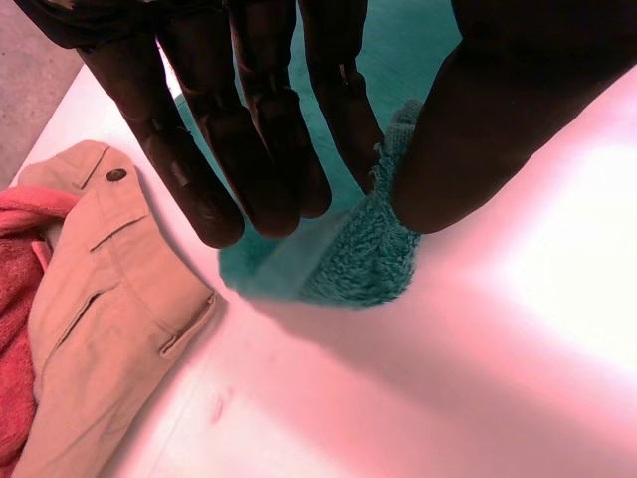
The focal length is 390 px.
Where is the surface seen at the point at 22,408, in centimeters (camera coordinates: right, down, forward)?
(-23.7, 13.3, 30.9)

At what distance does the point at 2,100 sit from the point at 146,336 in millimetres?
549

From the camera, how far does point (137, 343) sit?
0.253 m

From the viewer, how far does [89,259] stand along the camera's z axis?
29.6 cm

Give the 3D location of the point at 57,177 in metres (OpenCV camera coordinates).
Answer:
(-0.273, -0.067, 0.403)

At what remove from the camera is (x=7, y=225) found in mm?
342

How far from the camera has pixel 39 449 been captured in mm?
233

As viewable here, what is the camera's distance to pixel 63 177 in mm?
401

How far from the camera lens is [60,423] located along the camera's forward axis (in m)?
0.236

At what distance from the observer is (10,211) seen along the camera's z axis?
35.1 cm

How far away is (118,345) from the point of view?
0.253 meters

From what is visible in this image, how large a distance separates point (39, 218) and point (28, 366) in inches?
5.24

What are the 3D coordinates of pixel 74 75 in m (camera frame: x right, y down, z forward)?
(-0.399, -0.272, 0.630)

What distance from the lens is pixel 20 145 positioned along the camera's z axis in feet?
1.981

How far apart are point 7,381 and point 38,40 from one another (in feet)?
1.724
